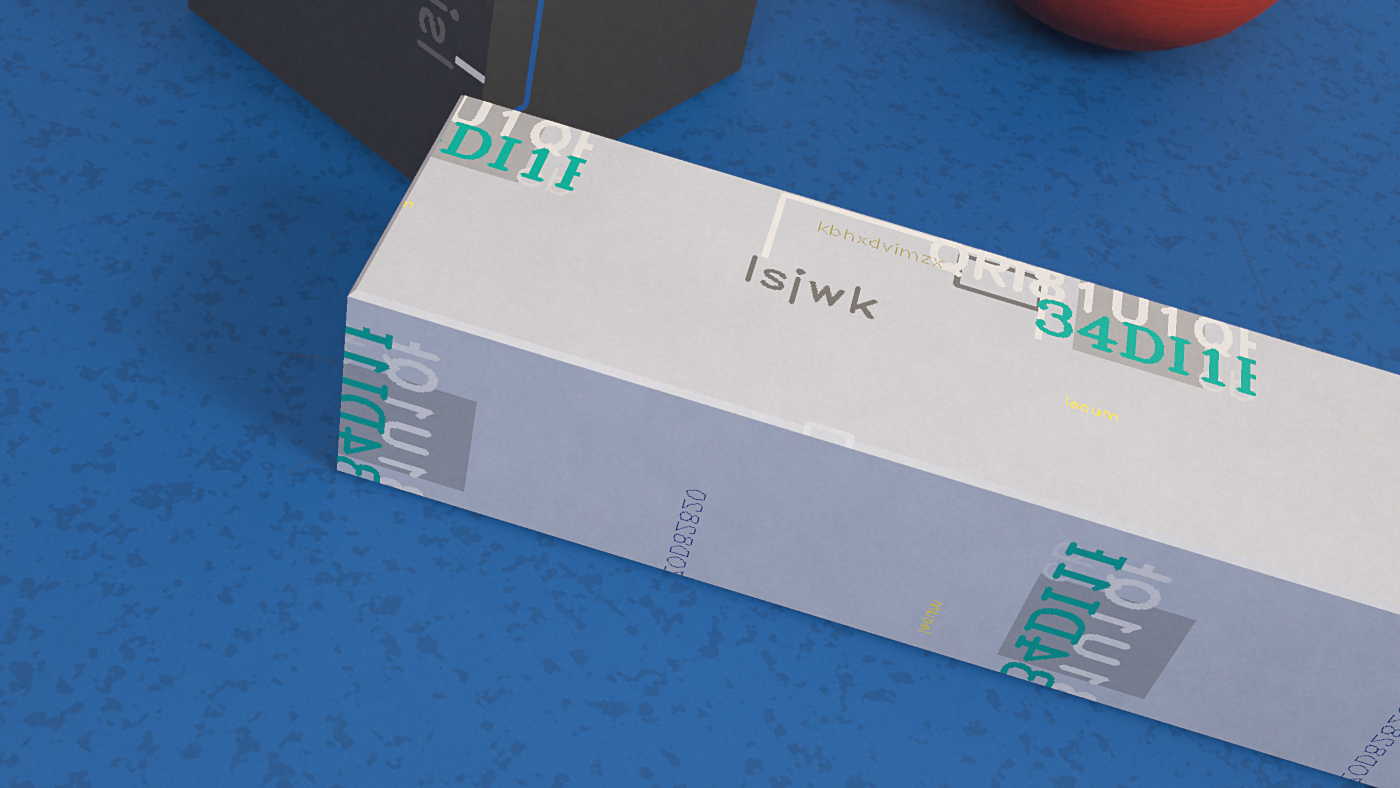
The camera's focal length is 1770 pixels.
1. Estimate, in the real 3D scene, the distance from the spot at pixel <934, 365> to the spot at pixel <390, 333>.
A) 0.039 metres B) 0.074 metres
B) 0.074 metres
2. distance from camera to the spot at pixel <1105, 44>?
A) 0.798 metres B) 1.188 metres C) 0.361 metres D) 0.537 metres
C) 0.361 metres
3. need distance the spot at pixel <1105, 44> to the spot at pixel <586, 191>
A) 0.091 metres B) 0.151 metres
B) 0.151 metres
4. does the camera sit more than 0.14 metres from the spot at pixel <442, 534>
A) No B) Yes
B) Yes
